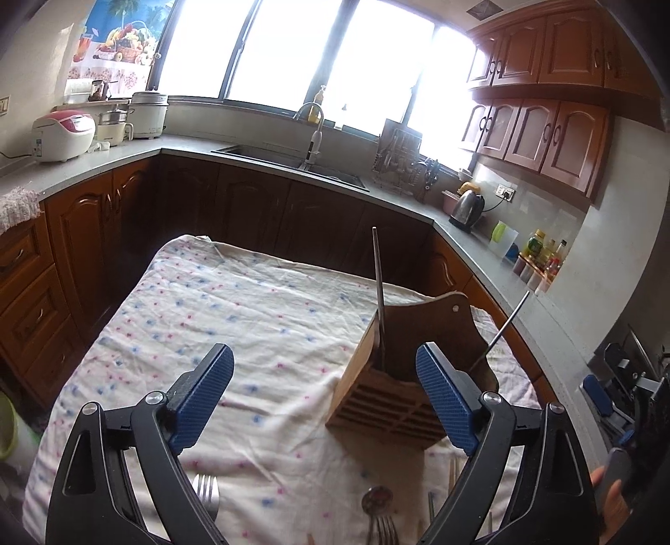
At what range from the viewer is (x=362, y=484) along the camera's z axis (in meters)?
0.211

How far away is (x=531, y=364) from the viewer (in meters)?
0.475

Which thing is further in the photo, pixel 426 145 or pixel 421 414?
pixel 426 145

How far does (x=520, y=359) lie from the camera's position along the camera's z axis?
20.41 inches

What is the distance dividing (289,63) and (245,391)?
6.535ft

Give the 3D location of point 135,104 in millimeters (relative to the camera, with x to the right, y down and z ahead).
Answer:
(-1095, -1004, 962)

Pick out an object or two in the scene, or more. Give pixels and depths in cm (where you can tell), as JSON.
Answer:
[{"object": "dish rack", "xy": [402, 159], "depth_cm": 139.5}, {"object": "rice cooker", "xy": [63, 134]}, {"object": "fork", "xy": [207, 495]}, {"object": "sink", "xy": [293, 162]}, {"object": "grey counter", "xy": [188, 144]}, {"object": "cloth-covered table", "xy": [251, 319], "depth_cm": 37.6}]

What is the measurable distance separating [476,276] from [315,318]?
0.684 metres

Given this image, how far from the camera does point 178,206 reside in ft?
3.813

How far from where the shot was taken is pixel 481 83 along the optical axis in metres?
1.033

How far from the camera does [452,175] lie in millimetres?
1591

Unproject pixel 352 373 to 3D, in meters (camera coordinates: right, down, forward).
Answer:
(0.030, 0.097, 0.243)

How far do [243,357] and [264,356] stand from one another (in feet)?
0.093

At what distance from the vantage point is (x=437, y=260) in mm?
1091

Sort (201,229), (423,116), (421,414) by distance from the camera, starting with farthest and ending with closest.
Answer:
(423,116)
(201,229)
(421,414)

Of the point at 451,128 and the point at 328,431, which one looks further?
the point at 451,128

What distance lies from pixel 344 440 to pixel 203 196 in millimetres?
1225

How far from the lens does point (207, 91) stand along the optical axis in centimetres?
144.7
